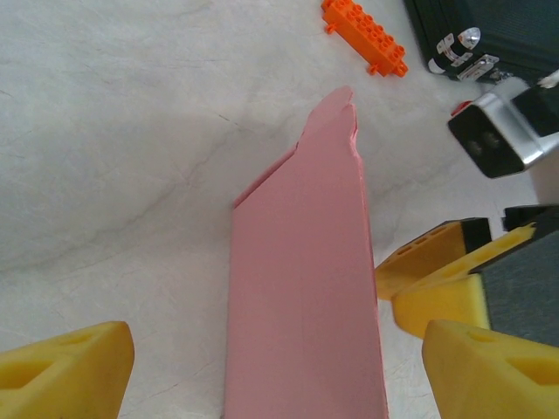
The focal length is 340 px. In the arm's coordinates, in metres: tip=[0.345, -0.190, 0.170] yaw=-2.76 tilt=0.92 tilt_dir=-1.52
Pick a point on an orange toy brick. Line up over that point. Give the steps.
Orange toy brick: pixel (344, 17)
Spot straight below the gripper: (183, 349)
Error right in the image: about 0.131 m
Error up in the image: about 0.328 m
Image right, in the arm's axes = (cos(yaw), sin(yaw)) = (cos(-2.76), sin(-2.76)) = (-0.928, -0.372)
Image up, in the arm's axes = (-sin(yaw), cos(yaw)) = (0.372, -0.928)
Move = error right * image right + error up * image up = 0.131 * (-0.928, -0.372) + 0.328 * (0.372, -0.928) = (0.000, -0.353) m
Target = tip + move = (0.345, -0.190) + (0.000, -0.353) = (0.345, -0.543) m
Length of the move = sqrt(0.000^2 + (-0.353)^2) = 0.353 m
Lined up before moving (within 0.02 m)? 0.353 >= 0.02, so no
